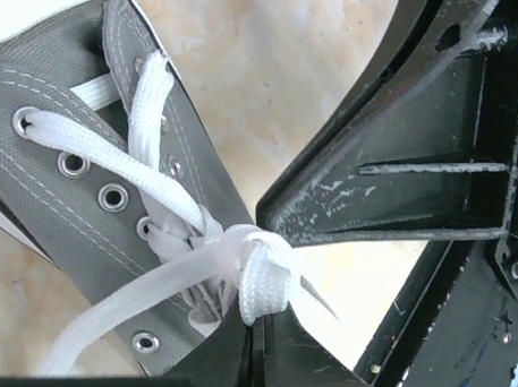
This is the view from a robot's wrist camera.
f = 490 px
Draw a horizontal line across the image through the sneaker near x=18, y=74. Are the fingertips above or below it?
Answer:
below
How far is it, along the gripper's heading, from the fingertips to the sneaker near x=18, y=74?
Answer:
roughly 3.9 centimetres
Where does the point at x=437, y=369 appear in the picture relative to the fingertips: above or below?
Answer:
below
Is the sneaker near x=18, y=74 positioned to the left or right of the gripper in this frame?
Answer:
left
